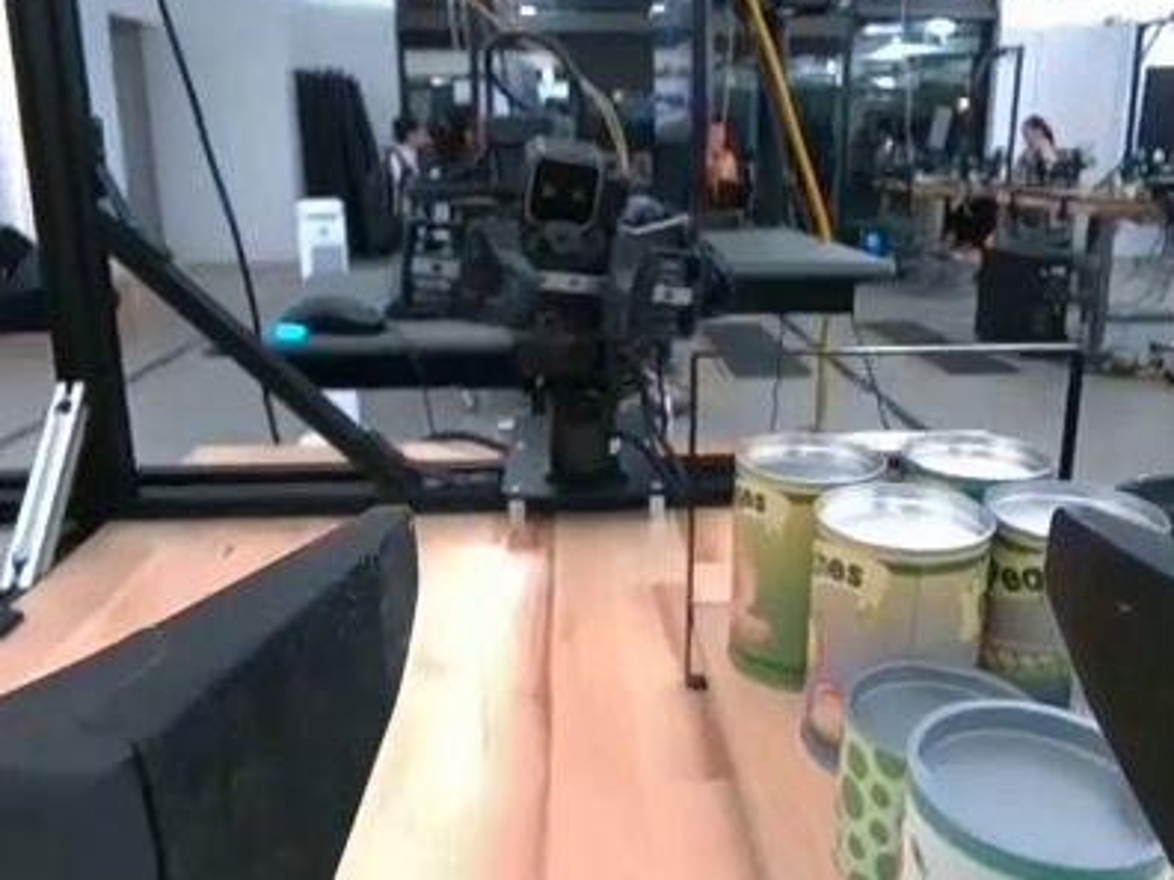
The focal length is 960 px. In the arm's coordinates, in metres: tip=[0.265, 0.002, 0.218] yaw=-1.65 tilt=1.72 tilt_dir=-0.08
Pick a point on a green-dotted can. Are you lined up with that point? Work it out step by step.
Green-dotted can: at (905, 691)
Going straight down, the gripper lands: below the image
Gap right in the image ~ 0.077 m
Gap up in the image ~ 0.192 m
Image right, in the arm's axes = (cos(yaw), sin(yaw)) = (cos(-1.65), sin(-1.65)) = (-0.079, -0.997)
Image up, in the arm's axes = (-sin(yaw), cos(yaw)) = (0.997, -0.079)
Move = gap right * image right + gap up * image up = 0.077 * (-0.079, -0.997) + 0.192 * (0.997, -0.079) = (0.185, -0.092) m
Goal = tip + move = (0.265, 0.002) + (0.185, -0.092) = (0.450, -0.090) m
Length of the move = sqrt(0.185**2 + (-0.092)**2) = 0.207 m
Lined up (within 0.02 m)? 0.207 >= 0.02, so no
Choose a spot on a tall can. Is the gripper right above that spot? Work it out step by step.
Tall can: at (970, 460)
Going straight down, the gripper lands: below the image
Gap right in the image ~ 0.133 m
Gap up in the image ~ 0.309 m
Image right, in the arm's axes = (cos(yaw), sin(yaw)) = (cos(-1.65), sin(-1.65)) = (-0.079, -0.997)
Image up, in the arm's axes = (-sin(yaw), cos(yaw)) = (0.997, -0.079)
Move = gap right * image right + gap up * image up = 0.133 * (-0.079, -0.997) + 0.309 * (0.997, -0.079) = (0.298, -0.157) m
Goal = tip + move = (0.265, 0.002) + (0.298, -0.157) = (0.563, -0.155) m
Length of the move = sqrt(0.298**2 + (-0.157)**2) = 0.337 m
Lined up (within 0.02 m)? 0.337 >= 0.02, so no
